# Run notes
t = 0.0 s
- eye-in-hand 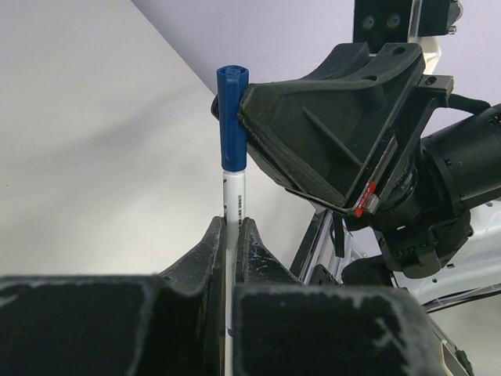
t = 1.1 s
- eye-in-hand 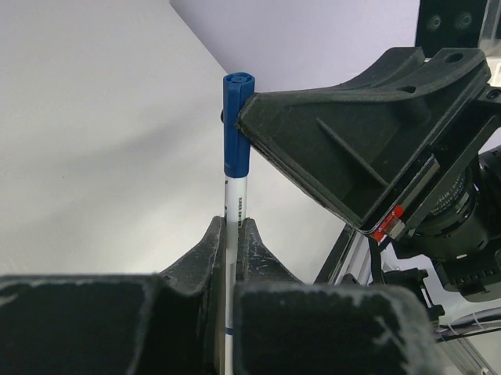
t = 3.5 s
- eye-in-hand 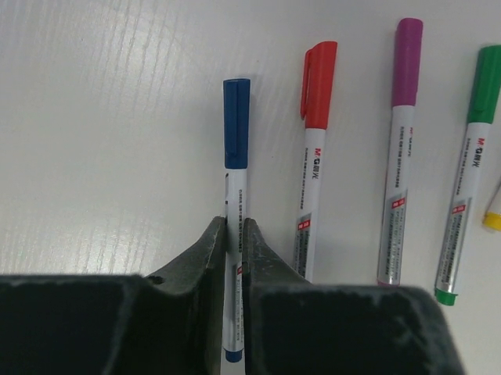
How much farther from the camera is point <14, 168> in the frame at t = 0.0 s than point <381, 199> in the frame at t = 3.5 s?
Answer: 145 mm.
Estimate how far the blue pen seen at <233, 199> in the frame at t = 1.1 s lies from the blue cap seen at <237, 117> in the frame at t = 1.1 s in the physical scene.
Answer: About 37 mm.
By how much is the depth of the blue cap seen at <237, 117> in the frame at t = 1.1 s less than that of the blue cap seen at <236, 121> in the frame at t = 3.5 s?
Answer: 20 mm.
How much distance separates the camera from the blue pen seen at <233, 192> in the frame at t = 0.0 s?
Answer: About 135 mm.
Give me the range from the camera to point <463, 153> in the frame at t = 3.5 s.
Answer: About 163 mm.
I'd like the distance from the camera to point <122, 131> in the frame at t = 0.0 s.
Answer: About 435 mm.
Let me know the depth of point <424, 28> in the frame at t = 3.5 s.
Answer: About 158 mm.
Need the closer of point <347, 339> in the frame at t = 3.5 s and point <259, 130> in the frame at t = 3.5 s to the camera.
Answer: Point <347, 339> in the frame at t = 3.5 s.
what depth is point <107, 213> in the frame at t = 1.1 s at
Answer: About 342 mm.
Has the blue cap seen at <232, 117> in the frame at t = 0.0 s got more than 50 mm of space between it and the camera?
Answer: Yes.
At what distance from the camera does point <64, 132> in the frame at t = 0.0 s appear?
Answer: About 370 mm.
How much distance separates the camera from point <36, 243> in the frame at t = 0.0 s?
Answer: About 284 mm.
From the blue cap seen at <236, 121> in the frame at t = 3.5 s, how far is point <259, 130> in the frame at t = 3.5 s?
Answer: About 19 mm.
